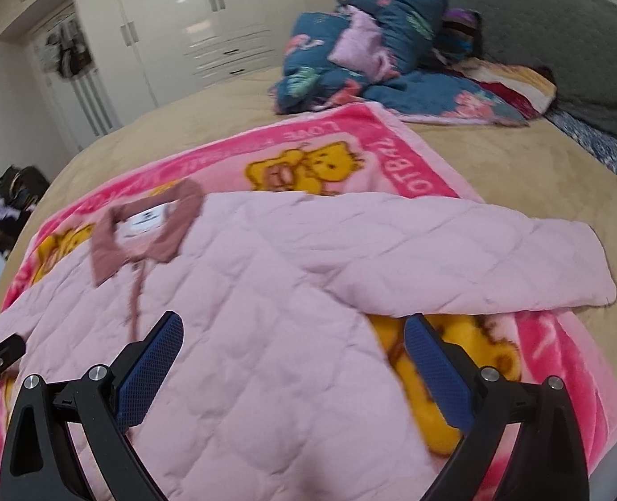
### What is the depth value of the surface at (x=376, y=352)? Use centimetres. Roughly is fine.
22 centimetres.

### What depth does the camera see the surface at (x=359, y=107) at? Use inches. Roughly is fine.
24 inches.

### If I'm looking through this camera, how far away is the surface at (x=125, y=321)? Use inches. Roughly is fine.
11 inches.

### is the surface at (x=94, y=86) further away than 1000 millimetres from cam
Yes.

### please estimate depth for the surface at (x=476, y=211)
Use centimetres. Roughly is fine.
31 centimetres.

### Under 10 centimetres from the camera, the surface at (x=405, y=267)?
No.

